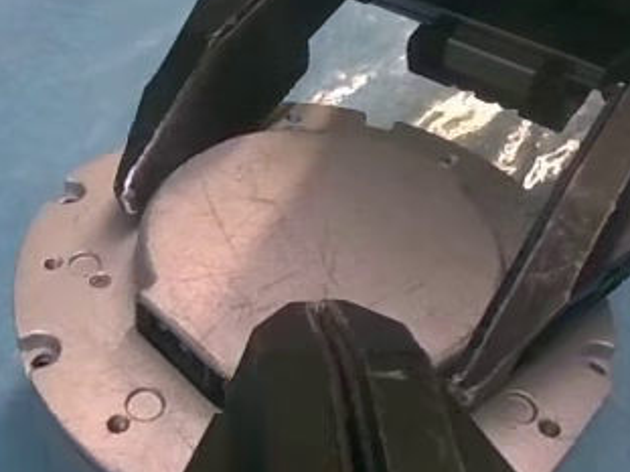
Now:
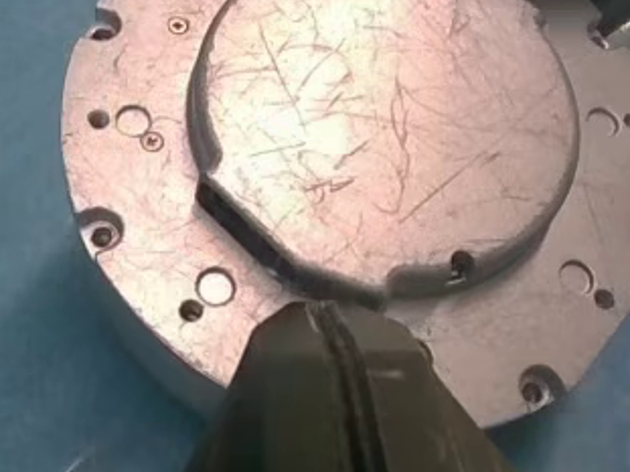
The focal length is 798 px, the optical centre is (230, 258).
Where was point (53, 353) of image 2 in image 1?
out of view
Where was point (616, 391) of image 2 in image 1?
out of view
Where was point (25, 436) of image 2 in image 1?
out of view
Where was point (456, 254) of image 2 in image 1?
hidden
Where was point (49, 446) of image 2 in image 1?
out of view
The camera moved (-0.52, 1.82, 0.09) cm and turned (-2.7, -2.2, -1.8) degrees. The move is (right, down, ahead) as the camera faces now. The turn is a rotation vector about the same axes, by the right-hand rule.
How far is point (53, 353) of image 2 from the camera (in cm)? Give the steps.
Same point in image 1: out of view, so can't triangulate
Estimated depth ~ 13.9 cm
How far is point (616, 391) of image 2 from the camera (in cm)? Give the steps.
Same point in image 1: out of view, so can't triangulate
Estimated depth ~ 14.4 cm
